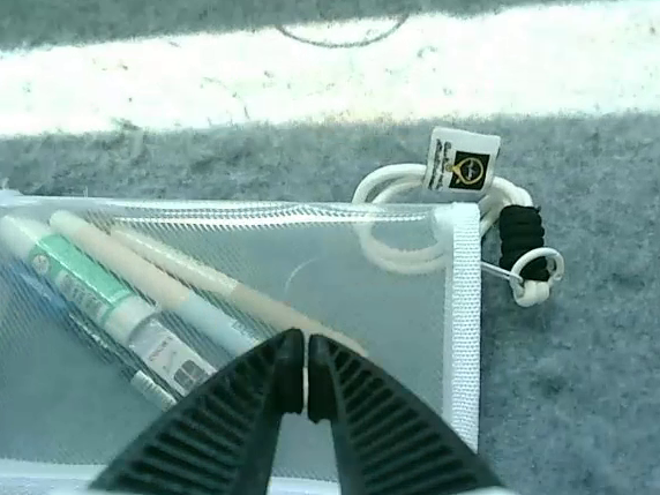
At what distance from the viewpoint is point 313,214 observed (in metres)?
0.232

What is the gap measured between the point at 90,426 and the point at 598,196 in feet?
0.811

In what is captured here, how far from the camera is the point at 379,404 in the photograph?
0.102m

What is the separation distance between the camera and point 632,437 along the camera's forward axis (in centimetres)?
21.1

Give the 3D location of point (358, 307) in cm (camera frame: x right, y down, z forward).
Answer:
(1.2, 2.6, 22.8)

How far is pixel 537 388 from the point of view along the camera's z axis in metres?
0.218

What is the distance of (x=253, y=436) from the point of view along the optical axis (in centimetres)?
9.5

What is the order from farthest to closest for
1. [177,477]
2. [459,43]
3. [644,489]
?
[459,43]
[644,489]
[177,477]

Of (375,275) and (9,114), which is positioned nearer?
(375,275)

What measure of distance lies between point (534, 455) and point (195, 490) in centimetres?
17.2

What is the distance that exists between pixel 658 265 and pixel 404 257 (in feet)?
0.373

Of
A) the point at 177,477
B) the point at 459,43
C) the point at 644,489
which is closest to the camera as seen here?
the point at 177,477

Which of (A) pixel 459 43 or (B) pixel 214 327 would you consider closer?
(B) pixel 214 327

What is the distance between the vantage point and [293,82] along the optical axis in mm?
267

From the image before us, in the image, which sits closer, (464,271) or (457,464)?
(457,464)

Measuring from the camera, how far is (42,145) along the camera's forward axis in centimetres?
26.3

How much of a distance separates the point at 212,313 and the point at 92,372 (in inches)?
2.36

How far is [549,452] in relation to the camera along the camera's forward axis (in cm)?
21.1

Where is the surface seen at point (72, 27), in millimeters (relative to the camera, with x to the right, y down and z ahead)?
(-139, -119, 285)

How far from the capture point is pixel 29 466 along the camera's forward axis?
21.6cm

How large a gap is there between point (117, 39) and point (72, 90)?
0.037 metres

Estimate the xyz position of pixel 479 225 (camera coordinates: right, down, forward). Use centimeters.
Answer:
(6.4, -0.9, 22.1)

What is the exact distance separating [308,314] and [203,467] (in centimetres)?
14.1
